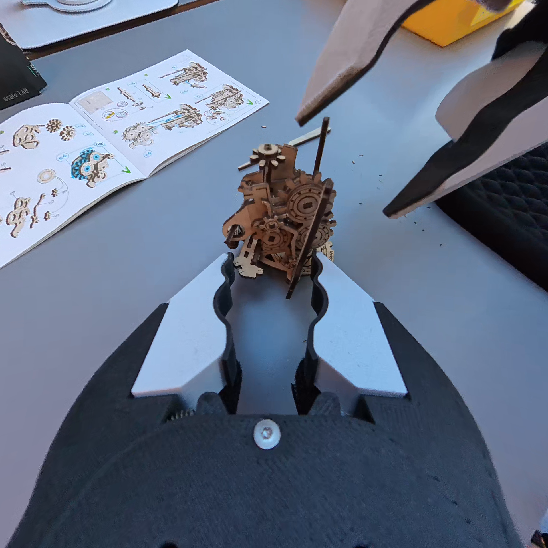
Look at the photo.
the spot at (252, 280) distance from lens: 0.168m
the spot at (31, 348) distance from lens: 0.146m
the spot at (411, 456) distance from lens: 0.047m
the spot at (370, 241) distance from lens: 0.183m
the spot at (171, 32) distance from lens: 0.299m
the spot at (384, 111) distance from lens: 0.247m
